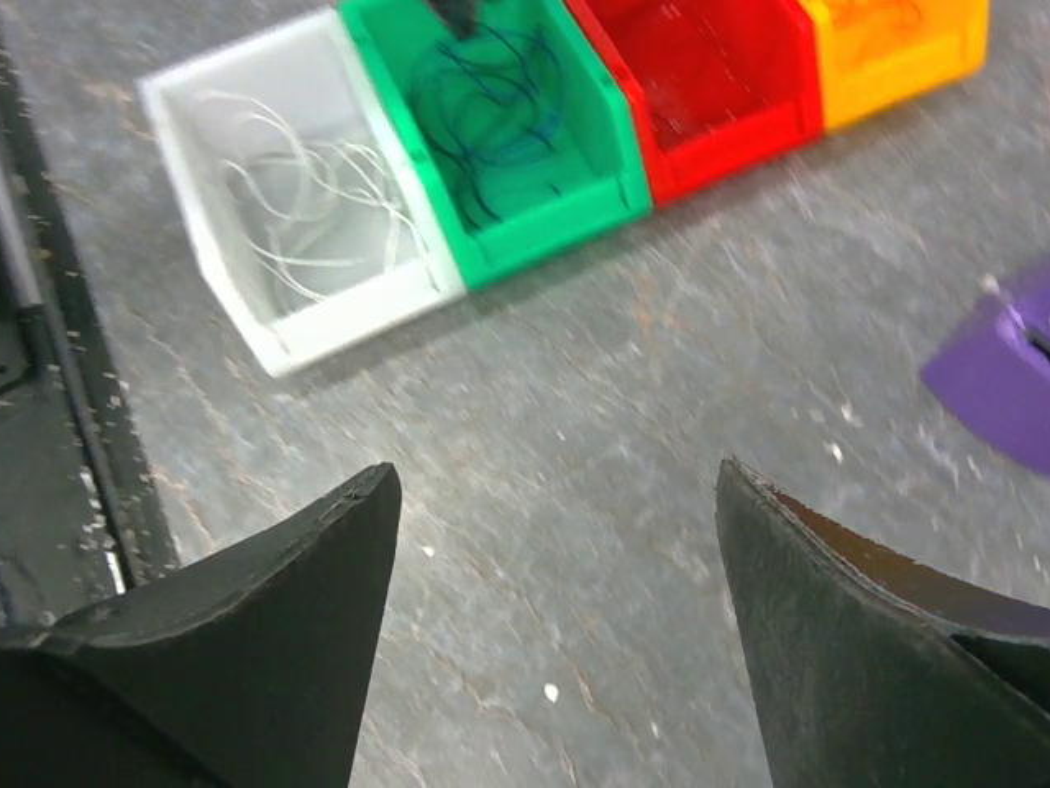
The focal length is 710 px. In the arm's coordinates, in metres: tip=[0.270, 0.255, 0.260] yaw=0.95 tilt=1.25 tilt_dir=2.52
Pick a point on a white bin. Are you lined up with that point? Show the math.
White bin: pixel (292, 66)
Going straight down, the gripper lands at: (563, 593)
Offset right in the picture ≈ -0.159 m
Offset up in the picture ≈ 0.298 m
Picture right, in the arm's axes = (cos(yaw), sin(yaw)) = (cos(0.95), sin(0.95)) = (0.582, 0.813)
Picture up, in the arm's axes = (-sin(yaw), cos(yaw)) = (-0.813, 0.582)
Move = offset right × picture right + offset up × picture up = -0.159 × (0.582, 0.813) + 0.298 × (-0.813, 0.582) = (-0.335, 0.044) m
Target = tip + move = (0.270, 0.255) + (-0.335, 0.044) = (-0.065, 0.299) m
Length of the move = √((-0.335)² + 0.044²) = 0.338 m
Lined up (within 0.02 m)? 0.338 ≥ 0.02, so no
